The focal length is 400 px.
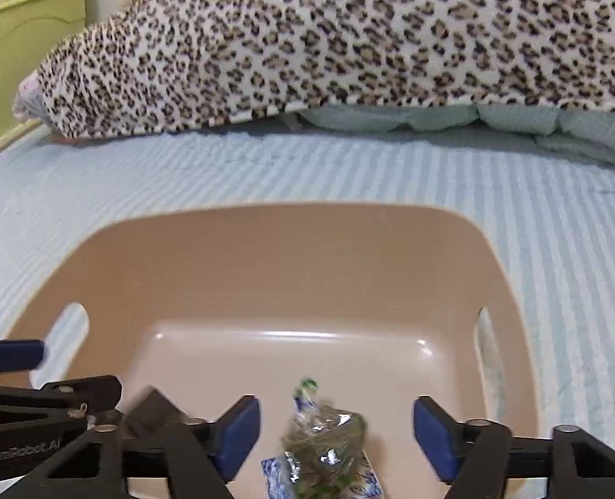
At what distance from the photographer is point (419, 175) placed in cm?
51.6

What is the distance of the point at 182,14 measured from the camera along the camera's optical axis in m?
0.64

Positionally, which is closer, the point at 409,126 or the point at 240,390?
the point at 240,390

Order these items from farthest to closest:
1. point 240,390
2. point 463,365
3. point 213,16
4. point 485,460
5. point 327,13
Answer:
point 213,16
point 327,13
point 240,390
point 463,365
point 485,460

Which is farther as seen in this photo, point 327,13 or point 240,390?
point 327,13

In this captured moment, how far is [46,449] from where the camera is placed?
0.11 metres

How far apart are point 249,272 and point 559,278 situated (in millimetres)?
287

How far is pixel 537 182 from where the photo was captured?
1.569 ft

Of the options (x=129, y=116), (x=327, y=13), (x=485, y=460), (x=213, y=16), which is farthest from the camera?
(x=129, y=116)

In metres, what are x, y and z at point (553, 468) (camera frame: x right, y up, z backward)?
(0.049, -0.043, -0.061)

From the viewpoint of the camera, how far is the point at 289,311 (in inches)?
12.29

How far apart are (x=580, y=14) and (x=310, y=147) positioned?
1.529 feet

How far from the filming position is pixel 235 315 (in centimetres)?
32.4

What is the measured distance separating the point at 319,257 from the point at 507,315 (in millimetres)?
141

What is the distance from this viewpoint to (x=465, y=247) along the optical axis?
23.5 cm

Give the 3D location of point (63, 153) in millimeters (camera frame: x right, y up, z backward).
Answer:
(-563, 241, -789)

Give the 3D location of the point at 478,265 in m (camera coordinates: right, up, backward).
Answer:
(0.100, -0.007, -0.222)

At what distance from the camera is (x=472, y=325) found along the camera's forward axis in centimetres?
23.0

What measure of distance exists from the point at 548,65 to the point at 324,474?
0.58m

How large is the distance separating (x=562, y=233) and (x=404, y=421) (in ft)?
0.98

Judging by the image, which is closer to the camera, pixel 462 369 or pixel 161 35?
pixel 462 369

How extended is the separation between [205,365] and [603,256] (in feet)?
1.37

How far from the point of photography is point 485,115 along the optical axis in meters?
0.60
